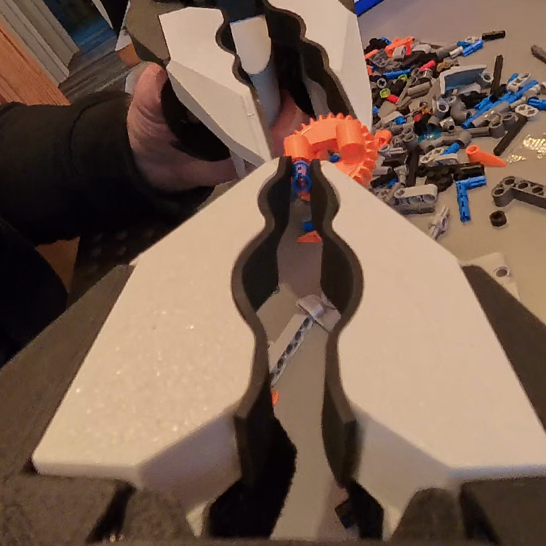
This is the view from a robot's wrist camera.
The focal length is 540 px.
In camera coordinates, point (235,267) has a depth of 94mm.
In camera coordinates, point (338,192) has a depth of 113mm.
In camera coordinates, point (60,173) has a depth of 397mm.
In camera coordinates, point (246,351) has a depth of 80mm.
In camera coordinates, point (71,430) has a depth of 71mm.
